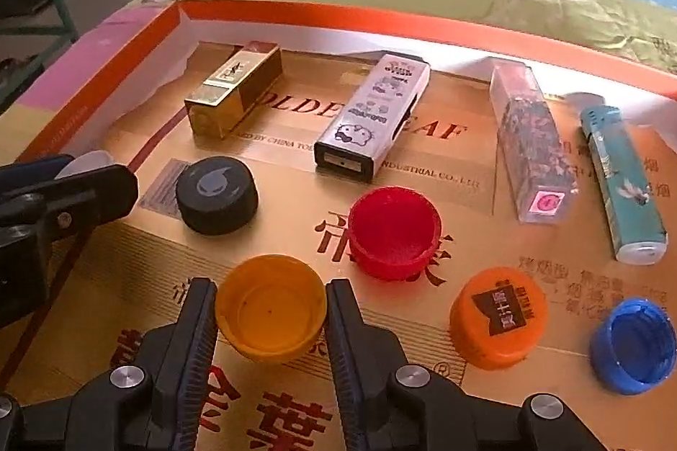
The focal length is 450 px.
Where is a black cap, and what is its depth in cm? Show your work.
Location: (216, 191)
Edge pixels: (179, 206), (254, 185)
Size in pixels = √((254 - 179)² + (206 - 185)²) = 78 px
Physical size ≈ 2.8 cm
Depth = focal length × physical size / size in pixels = 450 × 2.8 / 78 = 16.2 cm
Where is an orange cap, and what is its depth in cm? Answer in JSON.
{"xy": [500, 308], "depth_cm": 11.3}
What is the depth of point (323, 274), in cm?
14.4
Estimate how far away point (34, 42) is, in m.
1.59
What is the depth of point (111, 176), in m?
0.14
